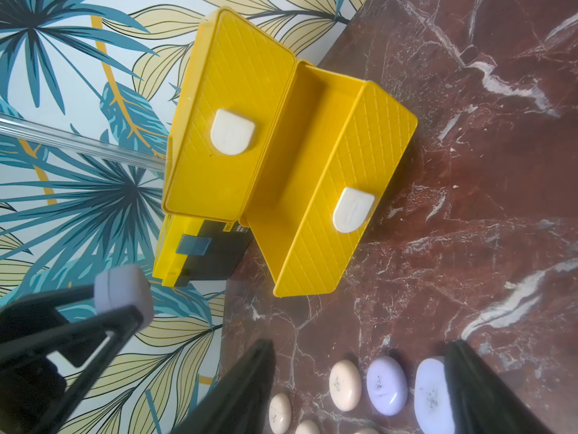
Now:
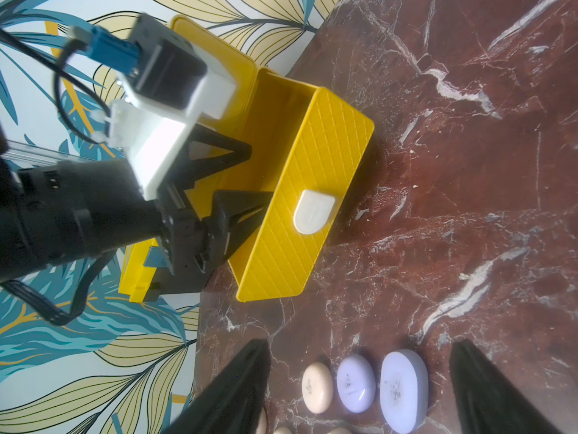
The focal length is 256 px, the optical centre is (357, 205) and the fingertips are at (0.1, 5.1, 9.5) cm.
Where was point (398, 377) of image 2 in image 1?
[436, 385]
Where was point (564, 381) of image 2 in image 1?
out of view
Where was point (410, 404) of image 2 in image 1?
[448, 415]
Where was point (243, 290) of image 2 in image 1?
[280, 286]
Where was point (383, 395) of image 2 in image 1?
[418, 402]
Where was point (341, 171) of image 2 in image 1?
[381, 168]
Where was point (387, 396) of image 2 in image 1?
[423, 403]
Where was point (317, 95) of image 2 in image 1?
[364, 90]
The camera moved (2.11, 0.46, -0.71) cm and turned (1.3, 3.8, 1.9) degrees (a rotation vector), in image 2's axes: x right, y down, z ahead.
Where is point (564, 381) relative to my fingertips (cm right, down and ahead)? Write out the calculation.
In image 1: out of view, so can't triangulate
Depth ≈ 17.2 cm
Right of the camera ≈ 14.0 cm
Down from the camera ≈ 11.0 cm
Offset = (right, down, depth) - fingertips = (14.0, 11.0, 17.2) - (0.1, 5.1, 9.5) = (13.9, 5.9, 7.7) cm
If I closed now, would that point be between the fingertips? no
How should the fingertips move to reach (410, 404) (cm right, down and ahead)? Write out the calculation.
In image 1: (448, 415)
Lens distortion: small
Without the rotation = (448, 415) rotated by (-1.3, -3.8, -1.9) degrees = (438, 417)
Disparity in x = 438 - 410 = 28 px
Pixels from centre = 438 - 357 = 81 px
Depth = (focal length × move right - pixels from centre × move ahead) / disparity = (256 × 2.11 - 81 × (-0.71)) / 28 = (540.16 - (-57.51)) / 28 = 597.67 / 28 = 21.3 cm
Right of the camera ≈ 4.5 cm
Down from the camera ≈ 15.5 cm
Offset = (right, down, depth) - fingertips = (4.5, 15.5, 21.3) - (0.1, 5.1, 9.5) = (4.4, 10.4, 11.8) cm
If I closed now, would that point be between the fingertips? no
